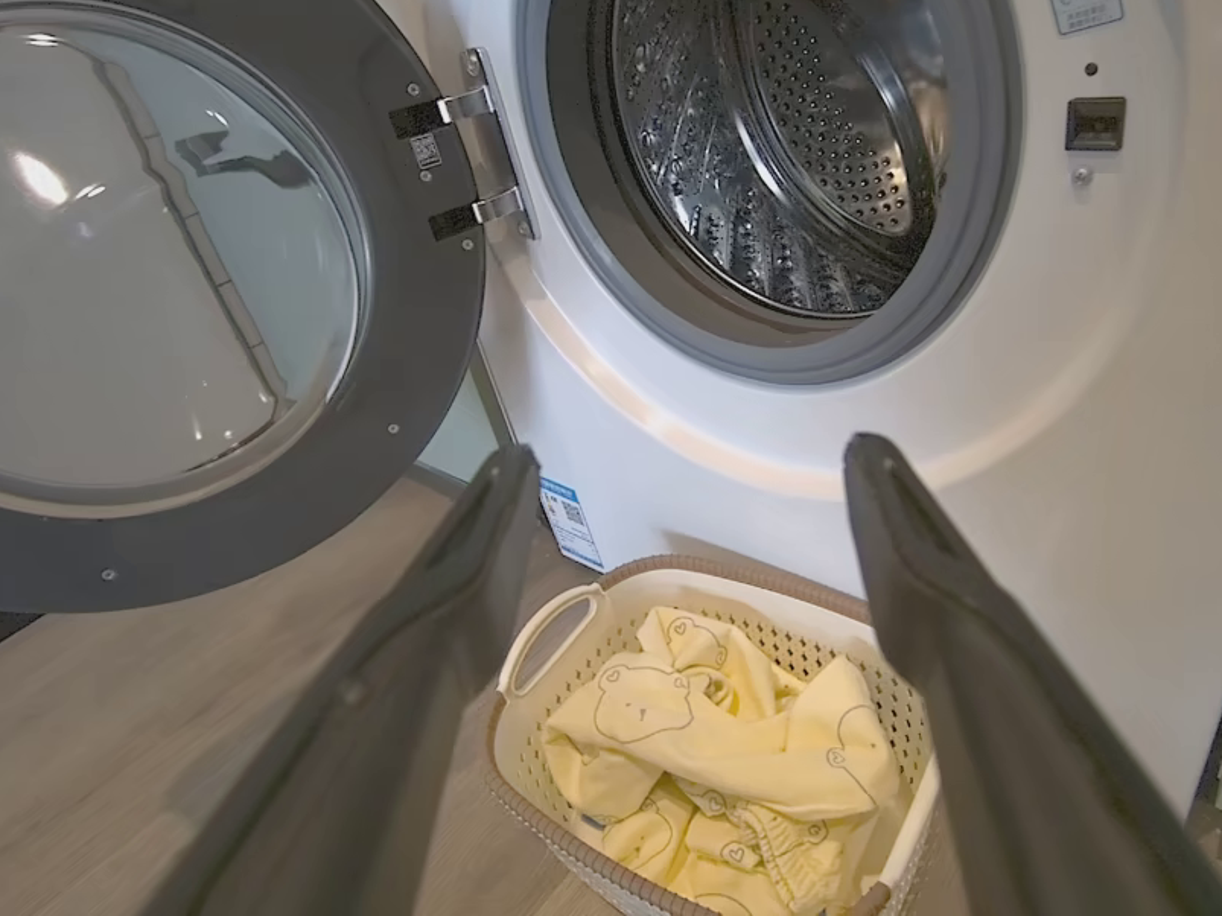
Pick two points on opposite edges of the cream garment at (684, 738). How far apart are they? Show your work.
True size ≈ 22.9 cm
Opposite edges: (581, 689), (874, 829)
Size in pixels = √((874 - 581)² + (829 - 689)²) = 325 px
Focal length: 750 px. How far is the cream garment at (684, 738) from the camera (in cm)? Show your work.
Depth = focal length × true size / size in pixels = 750 × 22.9 / 325 = 52.8 cm
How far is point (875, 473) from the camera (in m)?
0.096
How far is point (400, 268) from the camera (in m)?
0.549
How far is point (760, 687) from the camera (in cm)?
57.8
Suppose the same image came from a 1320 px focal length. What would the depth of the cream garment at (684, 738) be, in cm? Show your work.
Depth = focal length × true size / size in pixels = 1320 × 22.9 / 325 = 93.0 cm
